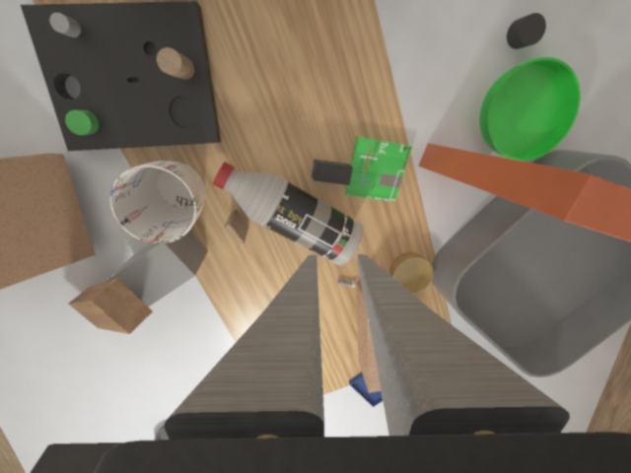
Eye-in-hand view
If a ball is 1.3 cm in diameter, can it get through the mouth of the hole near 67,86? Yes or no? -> Yes.
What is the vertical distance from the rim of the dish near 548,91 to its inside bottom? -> 1.8 cm.
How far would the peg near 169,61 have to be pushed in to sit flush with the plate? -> 4.6 cm.
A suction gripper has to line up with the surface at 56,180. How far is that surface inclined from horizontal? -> 55 degrees.
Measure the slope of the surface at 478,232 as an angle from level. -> 90 degrees.
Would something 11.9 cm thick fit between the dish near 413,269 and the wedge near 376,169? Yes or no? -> No.
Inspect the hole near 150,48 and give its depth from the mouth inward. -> 0.7 cm.
